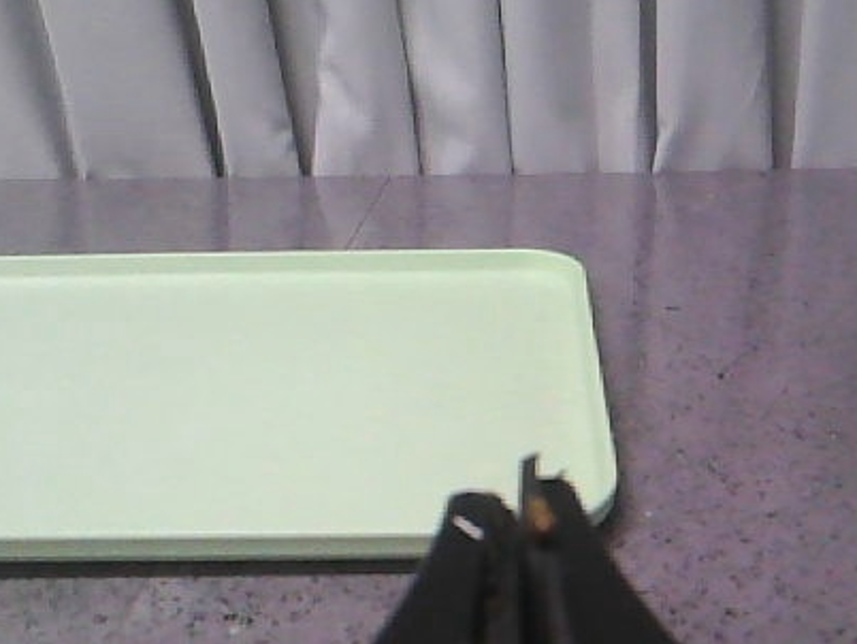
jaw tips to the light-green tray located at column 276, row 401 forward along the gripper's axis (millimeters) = 265
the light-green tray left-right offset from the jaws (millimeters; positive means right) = -89
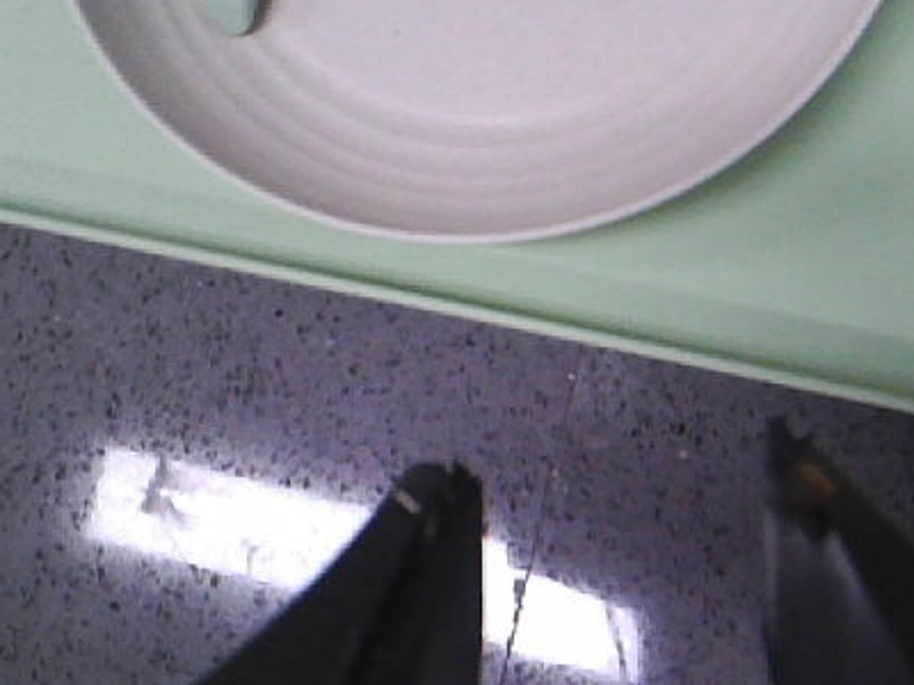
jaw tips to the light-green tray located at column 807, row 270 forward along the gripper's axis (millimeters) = 169
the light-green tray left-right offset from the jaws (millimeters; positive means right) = 51
